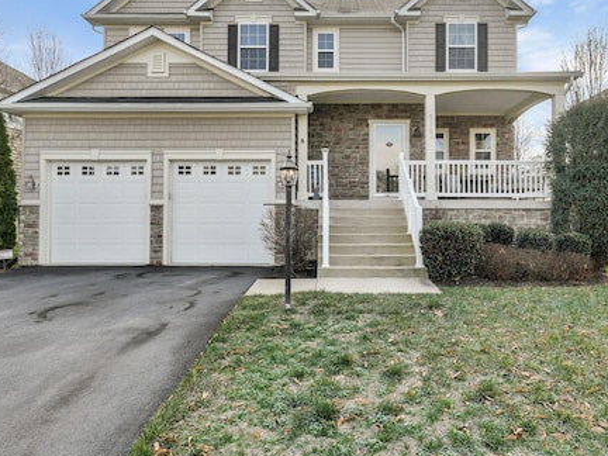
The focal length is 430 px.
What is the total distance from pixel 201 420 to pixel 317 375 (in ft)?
3.23

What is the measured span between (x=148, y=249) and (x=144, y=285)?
2.54 meters

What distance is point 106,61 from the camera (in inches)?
392

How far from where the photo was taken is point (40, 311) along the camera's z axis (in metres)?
5.97

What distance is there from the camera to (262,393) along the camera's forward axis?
3.26 meters

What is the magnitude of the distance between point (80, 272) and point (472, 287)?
759 centimetres

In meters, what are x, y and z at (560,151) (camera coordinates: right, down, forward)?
(5.22, -1.55, 8.17)

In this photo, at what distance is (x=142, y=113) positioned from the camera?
9867mm

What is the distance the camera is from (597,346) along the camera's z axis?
3.95 meters

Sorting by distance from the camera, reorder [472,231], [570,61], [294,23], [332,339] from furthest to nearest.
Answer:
[570,61], [294,23], [472,231], [332,339]

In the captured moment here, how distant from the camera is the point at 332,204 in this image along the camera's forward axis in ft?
31.8

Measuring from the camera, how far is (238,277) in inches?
324

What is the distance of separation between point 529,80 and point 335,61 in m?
5.61

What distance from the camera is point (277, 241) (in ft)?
30.2

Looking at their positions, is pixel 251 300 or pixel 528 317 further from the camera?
pixel 251 300

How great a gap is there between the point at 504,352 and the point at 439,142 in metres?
9.98

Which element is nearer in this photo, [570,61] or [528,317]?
[528,317]

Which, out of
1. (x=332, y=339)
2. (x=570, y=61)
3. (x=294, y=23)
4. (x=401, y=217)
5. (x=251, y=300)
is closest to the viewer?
(x=332, y=339)

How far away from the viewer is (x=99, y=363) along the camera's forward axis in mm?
4089

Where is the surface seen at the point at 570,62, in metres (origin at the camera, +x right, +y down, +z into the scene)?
(10.73, -6.64, 15.93)

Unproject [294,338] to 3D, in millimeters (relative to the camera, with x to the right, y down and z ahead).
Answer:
(-76, 1104, 4416)

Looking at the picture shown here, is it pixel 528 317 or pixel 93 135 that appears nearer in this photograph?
pixel 528 317

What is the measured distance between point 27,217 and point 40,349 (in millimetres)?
6741
